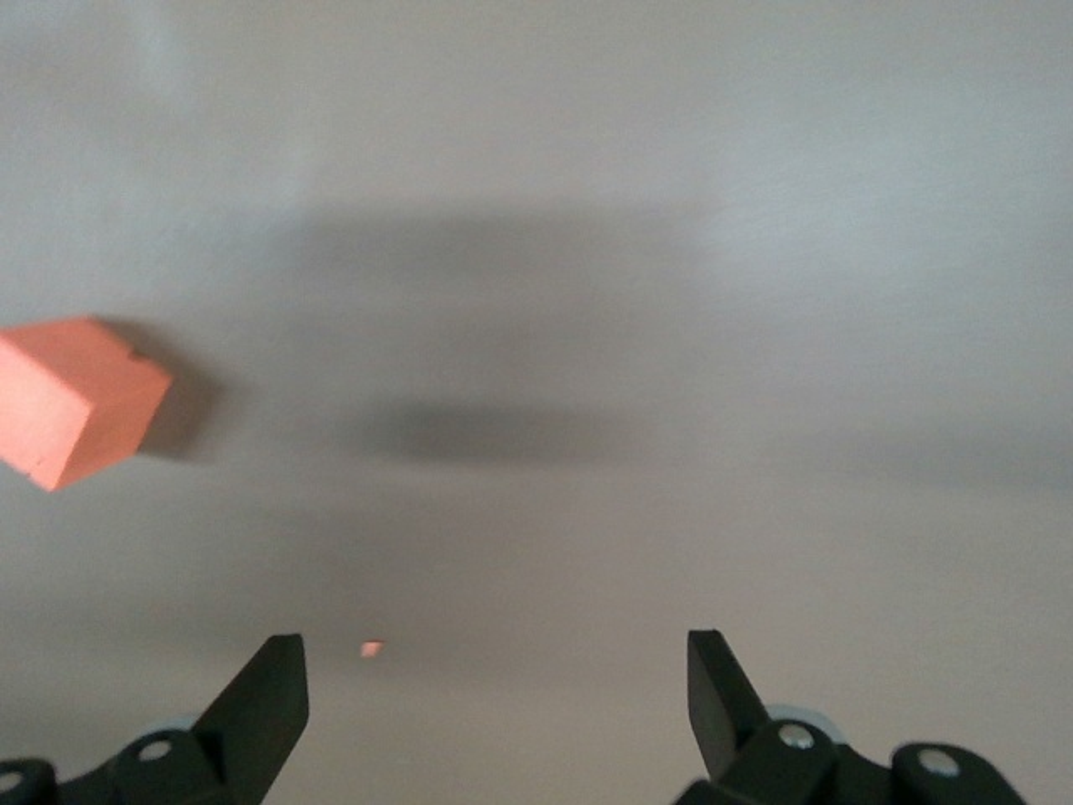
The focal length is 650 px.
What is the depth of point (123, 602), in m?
0.43
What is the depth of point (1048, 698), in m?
0.35
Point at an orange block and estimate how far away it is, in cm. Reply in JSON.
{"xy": [79, 398], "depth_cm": 32.0}
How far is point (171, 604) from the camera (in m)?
0.42
